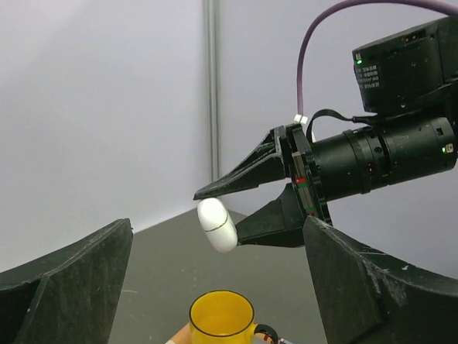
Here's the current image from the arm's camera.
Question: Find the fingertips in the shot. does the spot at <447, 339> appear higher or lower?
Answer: lower

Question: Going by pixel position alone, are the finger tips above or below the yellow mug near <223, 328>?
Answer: above

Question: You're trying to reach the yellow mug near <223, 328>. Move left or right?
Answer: right

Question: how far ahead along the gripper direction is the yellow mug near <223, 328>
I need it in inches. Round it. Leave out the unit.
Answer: 2

